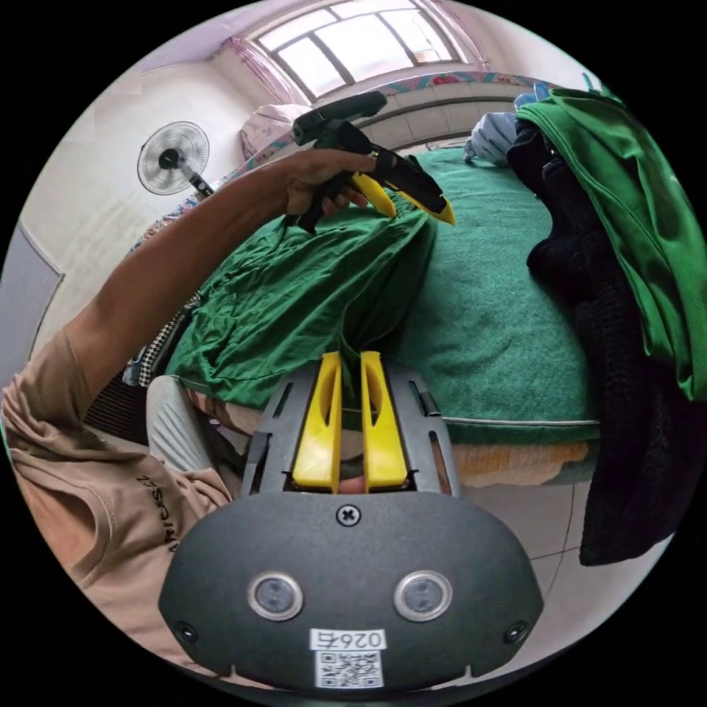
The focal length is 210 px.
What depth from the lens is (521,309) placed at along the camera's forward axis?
21.9cm

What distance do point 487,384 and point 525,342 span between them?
0.075m

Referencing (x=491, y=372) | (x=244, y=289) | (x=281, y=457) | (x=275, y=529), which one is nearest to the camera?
(x=275, y=529)

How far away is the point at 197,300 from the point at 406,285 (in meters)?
1.215

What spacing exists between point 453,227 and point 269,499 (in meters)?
0.455

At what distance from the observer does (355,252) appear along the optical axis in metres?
0.374

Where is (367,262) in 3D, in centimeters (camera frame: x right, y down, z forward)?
(2.1, -18.4, 36.7)

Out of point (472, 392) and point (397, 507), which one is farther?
point (472, 392)

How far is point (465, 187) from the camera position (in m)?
0.363

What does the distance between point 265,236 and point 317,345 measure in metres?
0.768

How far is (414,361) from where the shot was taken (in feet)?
0.873

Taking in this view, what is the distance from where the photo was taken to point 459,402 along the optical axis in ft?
0.721

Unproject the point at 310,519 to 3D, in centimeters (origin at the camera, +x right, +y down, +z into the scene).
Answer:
(-1.2, 4.2, 4.4)

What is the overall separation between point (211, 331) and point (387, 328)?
23.48 inches

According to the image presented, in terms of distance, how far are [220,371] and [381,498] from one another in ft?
1.737

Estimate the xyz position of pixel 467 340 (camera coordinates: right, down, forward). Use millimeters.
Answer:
(143, -24, 243)

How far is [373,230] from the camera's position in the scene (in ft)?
1.285

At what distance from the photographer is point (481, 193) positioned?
1.091 feet

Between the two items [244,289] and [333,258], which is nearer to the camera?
[333,258]

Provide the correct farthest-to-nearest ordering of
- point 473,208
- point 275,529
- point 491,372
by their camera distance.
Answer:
point 473,208 → point 491,372 → point 275,529

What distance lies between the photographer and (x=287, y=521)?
0.141 feet

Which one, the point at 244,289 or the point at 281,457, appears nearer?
the point at 281,457

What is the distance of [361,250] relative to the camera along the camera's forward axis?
370 mm
